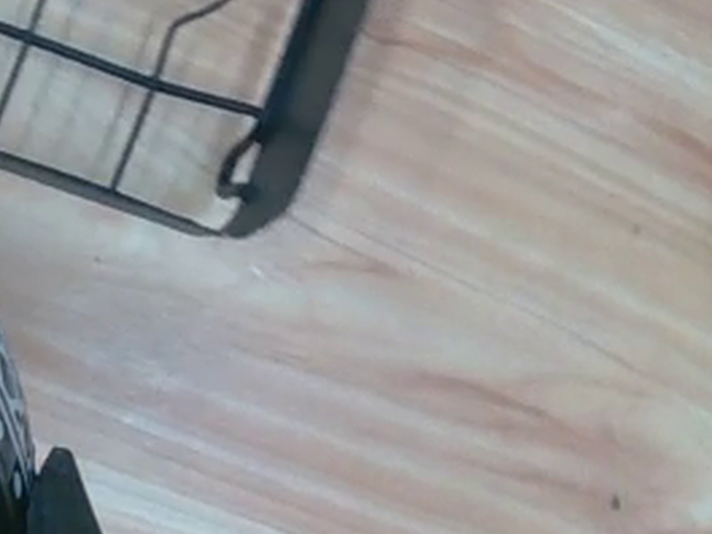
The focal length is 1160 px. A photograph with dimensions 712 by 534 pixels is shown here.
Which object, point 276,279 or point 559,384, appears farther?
point 559,384

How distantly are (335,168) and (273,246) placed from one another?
29 mm

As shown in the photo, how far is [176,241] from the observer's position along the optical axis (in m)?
0.335

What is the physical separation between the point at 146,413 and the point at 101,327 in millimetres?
29

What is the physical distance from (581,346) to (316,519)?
95 mm

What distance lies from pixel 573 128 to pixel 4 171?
0.168 m

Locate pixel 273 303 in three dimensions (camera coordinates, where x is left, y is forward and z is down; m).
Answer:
(0.025, 0.344, 0.011)

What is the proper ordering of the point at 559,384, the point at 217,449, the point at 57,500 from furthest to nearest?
the point at 559,384 → the point at 217,449 → the point at 57,500

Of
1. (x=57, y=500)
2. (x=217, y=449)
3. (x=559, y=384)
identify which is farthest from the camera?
(x=559, y=384)

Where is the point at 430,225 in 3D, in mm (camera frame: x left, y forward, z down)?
(-20, 358, -12)

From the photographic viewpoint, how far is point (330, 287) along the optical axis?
13.74 inches

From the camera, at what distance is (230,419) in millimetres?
341

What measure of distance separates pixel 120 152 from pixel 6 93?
0.036m

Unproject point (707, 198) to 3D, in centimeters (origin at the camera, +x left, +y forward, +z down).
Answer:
(-10.1, 38.4, -2.0)

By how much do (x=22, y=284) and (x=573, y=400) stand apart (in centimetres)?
16.9

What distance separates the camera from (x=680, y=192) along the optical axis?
38.1cm

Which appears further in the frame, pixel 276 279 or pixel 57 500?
pixel 276 279

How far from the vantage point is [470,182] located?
361 millimetres

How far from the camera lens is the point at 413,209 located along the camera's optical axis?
0.356 metres

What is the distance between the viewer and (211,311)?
33.8 cm

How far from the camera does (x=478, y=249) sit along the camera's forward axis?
36.3 cm

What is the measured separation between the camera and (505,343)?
1.201ft
